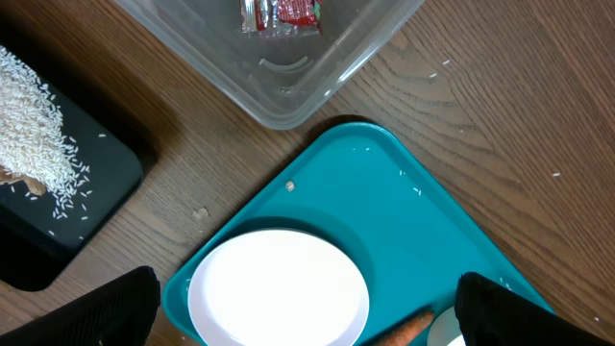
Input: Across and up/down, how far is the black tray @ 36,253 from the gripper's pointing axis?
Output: 27.7 cm to the left and 13.9 cm down
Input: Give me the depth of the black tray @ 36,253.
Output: 31.5 cm
